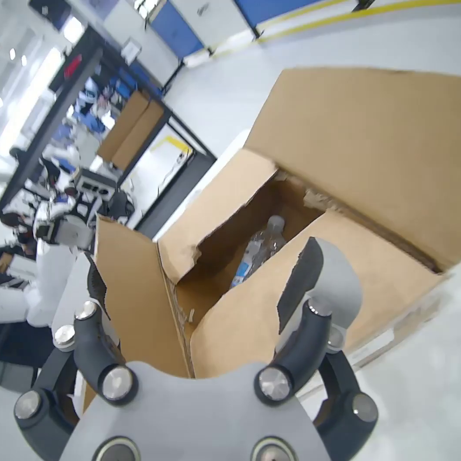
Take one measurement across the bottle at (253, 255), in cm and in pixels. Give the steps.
Physical span ≈ 13.6 cm
Edge pixels: (232, 279), (284, 223)
Span in pixels = sqrt((284 - 232)^2 + (279 - 223)^2) = 76 px
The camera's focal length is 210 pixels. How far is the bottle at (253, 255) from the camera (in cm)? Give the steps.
Depth = focal length * physical span / span in pixels = 210 * 13.6 / 76 = 37.6 cm
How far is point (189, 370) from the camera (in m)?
0.23
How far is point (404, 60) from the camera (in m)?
0.97
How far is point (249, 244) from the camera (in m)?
0.38
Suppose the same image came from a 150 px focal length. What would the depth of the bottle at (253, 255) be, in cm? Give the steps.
Depth = focal length * physical span / span in pixels = 150 * 13.6 / 76 = 26.8 cm
